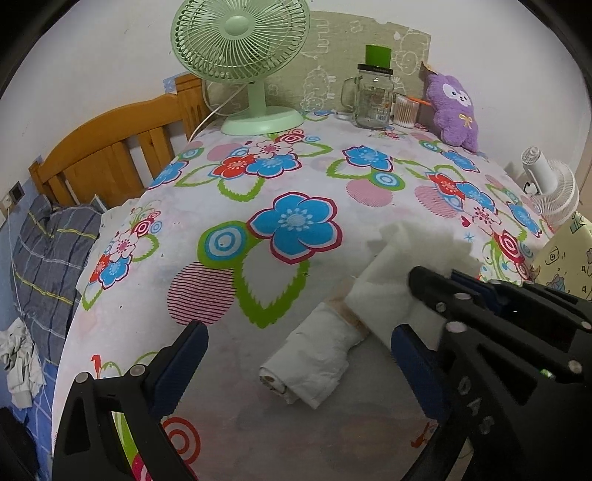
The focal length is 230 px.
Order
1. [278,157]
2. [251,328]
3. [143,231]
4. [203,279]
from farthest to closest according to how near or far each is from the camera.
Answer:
[278,157] > [143,231] > [203,279] > [251,328]

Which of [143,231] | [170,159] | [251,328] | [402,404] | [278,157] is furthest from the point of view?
[170,159]

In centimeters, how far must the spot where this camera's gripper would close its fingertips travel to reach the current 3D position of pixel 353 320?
3.5

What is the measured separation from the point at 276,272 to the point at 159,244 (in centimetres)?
12.5

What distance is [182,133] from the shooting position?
19.84 inches

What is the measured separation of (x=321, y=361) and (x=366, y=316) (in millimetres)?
40

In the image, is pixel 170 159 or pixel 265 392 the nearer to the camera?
pixel 265 392

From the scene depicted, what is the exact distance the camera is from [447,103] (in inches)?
13.85

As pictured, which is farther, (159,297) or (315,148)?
(315,148)

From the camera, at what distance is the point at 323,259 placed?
0.591ft

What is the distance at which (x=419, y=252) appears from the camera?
12.5 cm

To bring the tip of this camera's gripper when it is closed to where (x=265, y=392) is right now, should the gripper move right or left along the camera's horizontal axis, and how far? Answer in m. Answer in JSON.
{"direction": "left", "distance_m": 0.019}

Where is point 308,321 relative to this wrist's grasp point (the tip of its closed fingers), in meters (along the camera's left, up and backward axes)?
(-0.006, -0.004, -0.005)

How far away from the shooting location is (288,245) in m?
0.190

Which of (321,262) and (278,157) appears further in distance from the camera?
(278,157)

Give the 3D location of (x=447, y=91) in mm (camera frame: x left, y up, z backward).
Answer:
(-359, 401, -343)

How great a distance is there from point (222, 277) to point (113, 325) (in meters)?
0.109

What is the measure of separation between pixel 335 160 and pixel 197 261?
226 millimetres

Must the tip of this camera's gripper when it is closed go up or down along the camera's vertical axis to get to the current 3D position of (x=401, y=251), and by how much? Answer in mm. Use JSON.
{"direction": "up", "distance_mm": 39}

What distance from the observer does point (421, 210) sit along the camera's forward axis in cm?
22.2

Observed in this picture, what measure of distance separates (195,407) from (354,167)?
0.306m

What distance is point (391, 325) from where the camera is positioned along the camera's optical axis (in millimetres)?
122

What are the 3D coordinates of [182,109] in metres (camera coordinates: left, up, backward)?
(0.288, 0.374, -0.425)

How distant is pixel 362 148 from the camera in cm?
32.2

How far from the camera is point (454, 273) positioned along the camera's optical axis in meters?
0.105

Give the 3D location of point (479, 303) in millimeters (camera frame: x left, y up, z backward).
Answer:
(-81, -20, -76)

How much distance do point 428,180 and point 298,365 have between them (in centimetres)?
29.3
